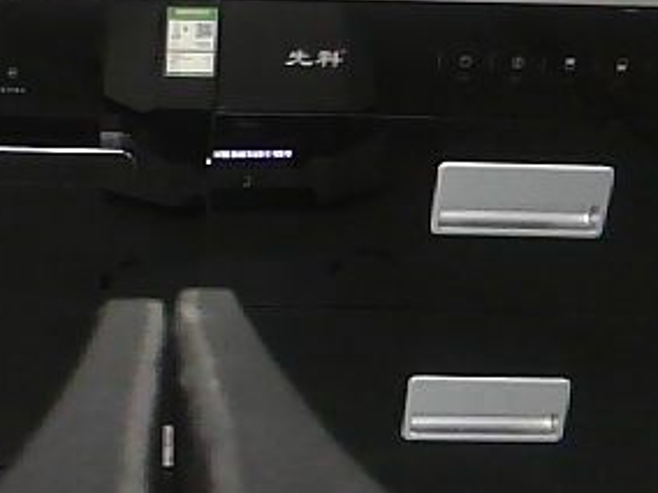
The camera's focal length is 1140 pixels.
What is the distance between the camera and the point at (x=640, y=304) in millimetres? Just the number.
1184
Kindly provide the distance between the point at (x=346, y=123) and the point at (x=12, y=401). Use millimetres. Just the number.
414
Give me the depth of the point at (x=459, y=38). Use millimetres. Just the number.
1008
From this vantage point, how far off is the point at (x=346, y=91) in millimetres? Just the number.
1016
How far is it from the point at (x=640, y=304) over to the point at (x=501, y=466) in millimetres? Just the number.
221
From this vantage point, how far off is the point at (x=77, y=186) in millimetres? Just the number.
1007
Which has the lower depth value, the point at (x=346, y=123) or the point at (x=501, y=466)?
point at (x=346, y=123)
From the camera, how far is the point at (x=12, y=401) in millimetres? Just the number.
1102
